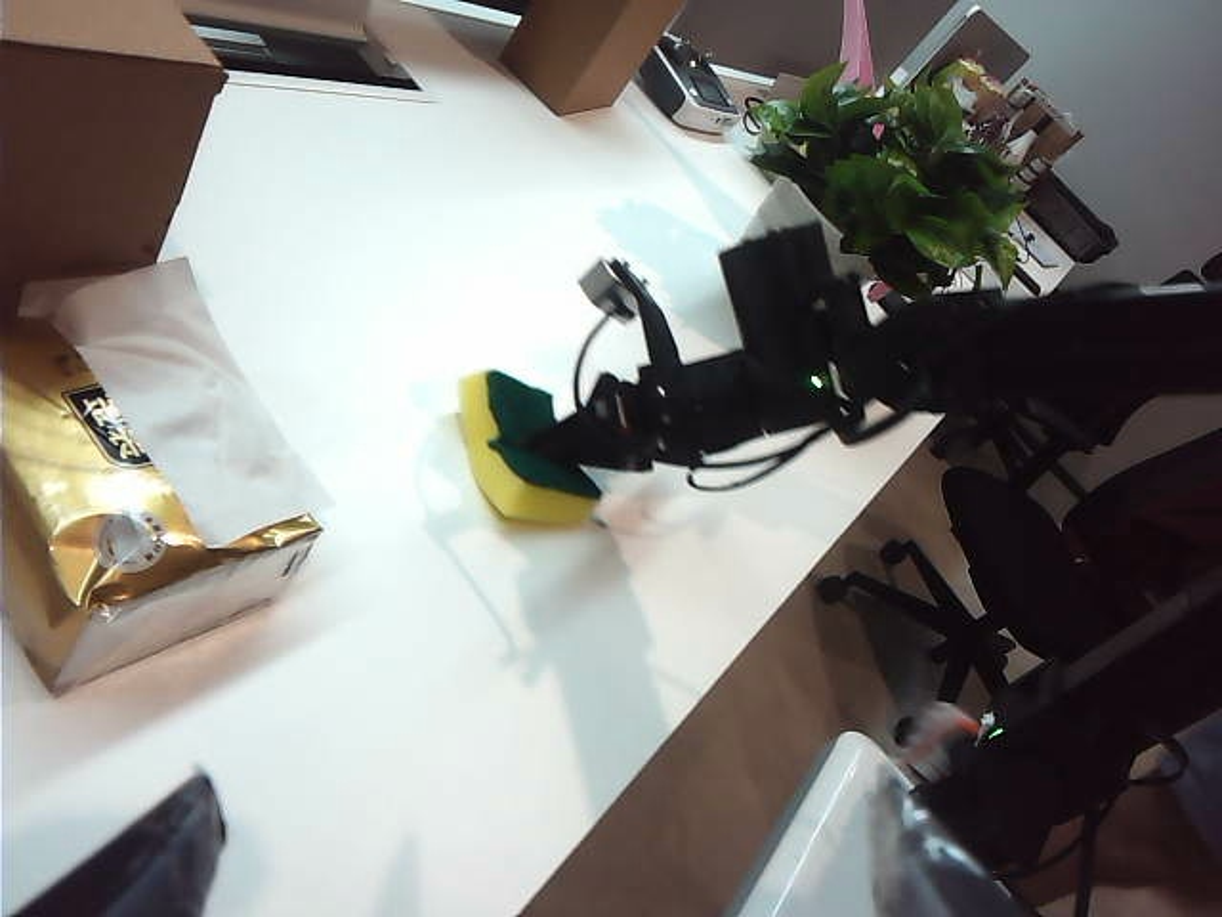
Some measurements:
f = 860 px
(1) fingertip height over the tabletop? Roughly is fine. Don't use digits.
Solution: twenty-seven centimetres
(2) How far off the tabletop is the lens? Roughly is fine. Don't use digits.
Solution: thirty-five centimetres
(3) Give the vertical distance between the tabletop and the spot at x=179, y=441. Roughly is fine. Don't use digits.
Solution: six centimetres
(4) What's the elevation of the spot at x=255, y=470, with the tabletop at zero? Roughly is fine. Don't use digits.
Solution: five centimetres
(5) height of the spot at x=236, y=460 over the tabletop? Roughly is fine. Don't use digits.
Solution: six centimetres
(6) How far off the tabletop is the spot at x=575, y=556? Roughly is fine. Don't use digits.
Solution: zero centimetres
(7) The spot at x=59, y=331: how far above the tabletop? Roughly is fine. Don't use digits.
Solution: six centimetres
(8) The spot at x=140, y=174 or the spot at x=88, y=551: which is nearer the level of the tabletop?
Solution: the spot at x=88, y=551
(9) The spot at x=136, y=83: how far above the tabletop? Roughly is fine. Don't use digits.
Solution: sixteen centimetres
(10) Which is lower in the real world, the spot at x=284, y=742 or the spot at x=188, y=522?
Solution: the spot at x=284, y=742
